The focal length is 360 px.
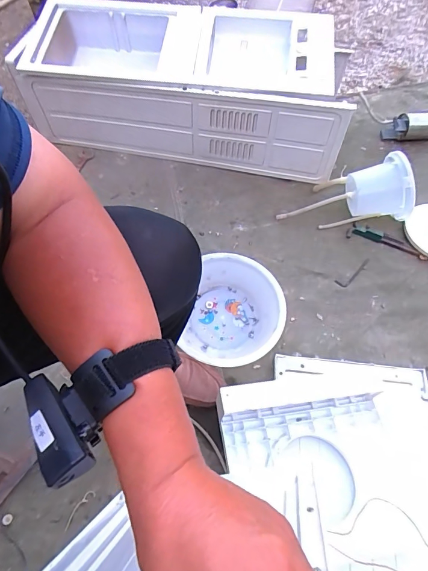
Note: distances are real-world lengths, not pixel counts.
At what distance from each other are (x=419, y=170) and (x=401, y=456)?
756mm

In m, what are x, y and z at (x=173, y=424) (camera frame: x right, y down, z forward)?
(-0.026, 0.088, 0.230)

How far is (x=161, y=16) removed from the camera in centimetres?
103.1

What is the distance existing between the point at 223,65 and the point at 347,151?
0.497 m

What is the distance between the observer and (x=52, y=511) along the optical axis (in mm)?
630

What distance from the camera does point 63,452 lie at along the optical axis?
8.95 inches

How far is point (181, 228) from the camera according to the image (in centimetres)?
36.4

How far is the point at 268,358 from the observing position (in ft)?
2.537

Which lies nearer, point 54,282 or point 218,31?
point 54,282

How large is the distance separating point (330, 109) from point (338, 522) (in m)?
0.840

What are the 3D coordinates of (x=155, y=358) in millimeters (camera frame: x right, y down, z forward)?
(-41, 50, 245)

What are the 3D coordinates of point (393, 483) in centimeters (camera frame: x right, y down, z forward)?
(30.4, 33.7, 64.1)

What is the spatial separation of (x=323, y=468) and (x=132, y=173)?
91.5 cm

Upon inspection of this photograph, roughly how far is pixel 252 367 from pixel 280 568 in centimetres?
59.3

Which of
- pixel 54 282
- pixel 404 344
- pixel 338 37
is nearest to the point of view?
pixel 54 282

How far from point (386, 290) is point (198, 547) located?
79.8 cm

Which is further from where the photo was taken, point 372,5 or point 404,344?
point 372,5

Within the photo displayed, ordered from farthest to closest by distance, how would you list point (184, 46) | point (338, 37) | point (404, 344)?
point (338, 37)
point (184, 46)
point (404, 344)

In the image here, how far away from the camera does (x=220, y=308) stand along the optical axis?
32.95 inches

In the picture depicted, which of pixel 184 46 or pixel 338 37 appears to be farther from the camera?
pixel 338 37

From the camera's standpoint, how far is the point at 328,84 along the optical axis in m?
0.897

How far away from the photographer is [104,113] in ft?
3.273

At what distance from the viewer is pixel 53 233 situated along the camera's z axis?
9.39 inches
